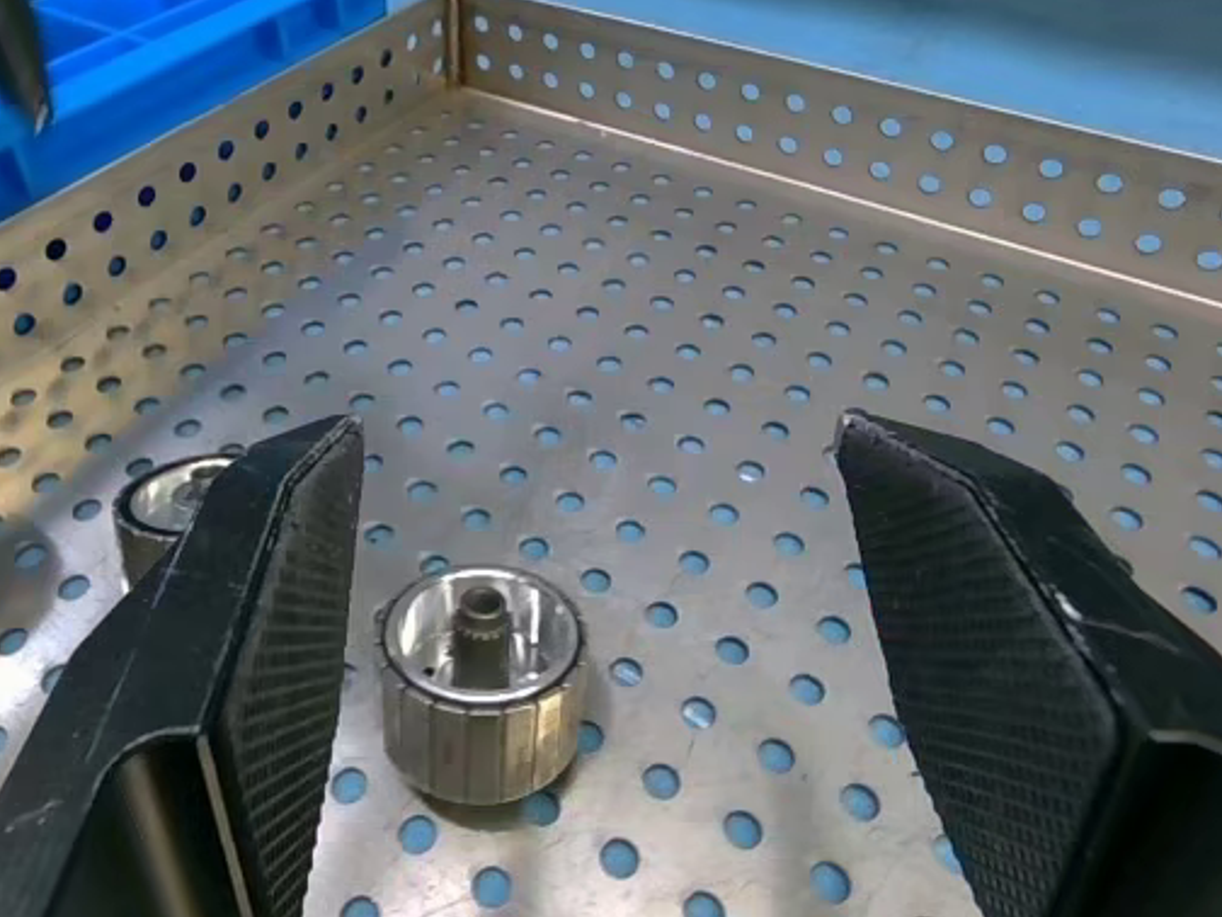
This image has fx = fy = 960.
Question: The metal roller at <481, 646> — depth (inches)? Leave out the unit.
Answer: 6.0

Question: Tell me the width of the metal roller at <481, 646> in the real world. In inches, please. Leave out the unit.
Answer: 1.3

